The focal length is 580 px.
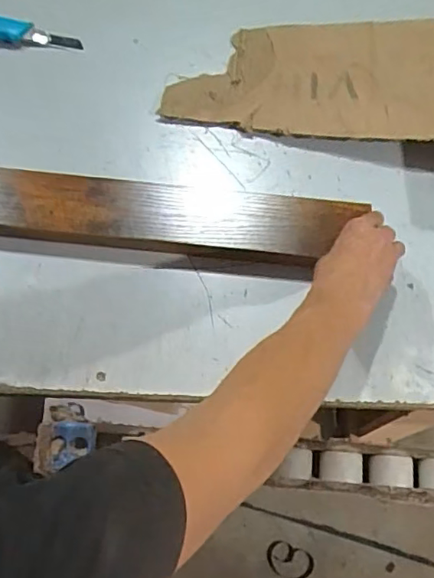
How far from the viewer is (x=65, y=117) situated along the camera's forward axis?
753 mm

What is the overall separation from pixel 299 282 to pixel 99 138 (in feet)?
1.017

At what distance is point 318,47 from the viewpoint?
0.751 meters

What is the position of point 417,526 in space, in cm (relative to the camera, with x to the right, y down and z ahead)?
(45.1, 53.3, 126.1)

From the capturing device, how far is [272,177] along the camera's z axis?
0.707 meters

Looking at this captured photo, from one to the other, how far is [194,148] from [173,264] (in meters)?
0.159

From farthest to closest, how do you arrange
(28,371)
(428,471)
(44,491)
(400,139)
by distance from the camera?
(400,139) → (28,371) → (428,471) → (44,491)

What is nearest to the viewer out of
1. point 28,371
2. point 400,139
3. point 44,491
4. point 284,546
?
point 44,491

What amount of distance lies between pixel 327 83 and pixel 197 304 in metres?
0.327

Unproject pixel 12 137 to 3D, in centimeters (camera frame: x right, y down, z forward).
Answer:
(-25.6, -18.9, 74.1)

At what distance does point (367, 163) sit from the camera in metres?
0.717

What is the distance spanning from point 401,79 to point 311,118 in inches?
4.53

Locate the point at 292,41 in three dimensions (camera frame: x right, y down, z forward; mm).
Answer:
(95, -312, 756)

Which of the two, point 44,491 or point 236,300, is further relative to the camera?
point 236,300

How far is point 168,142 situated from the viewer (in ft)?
2.371

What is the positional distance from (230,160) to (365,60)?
20.6 centimetres

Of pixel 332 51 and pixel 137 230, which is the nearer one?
pixel 137 230

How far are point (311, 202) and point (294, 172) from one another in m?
0.069

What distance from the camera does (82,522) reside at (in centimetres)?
25.3

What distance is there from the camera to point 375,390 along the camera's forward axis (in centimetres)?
60.6

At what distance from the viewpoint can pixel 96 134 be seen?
736 mm

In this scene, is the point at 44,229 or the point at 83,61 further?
the point at 83,61

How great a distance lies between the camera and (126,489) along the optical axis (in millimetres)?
278
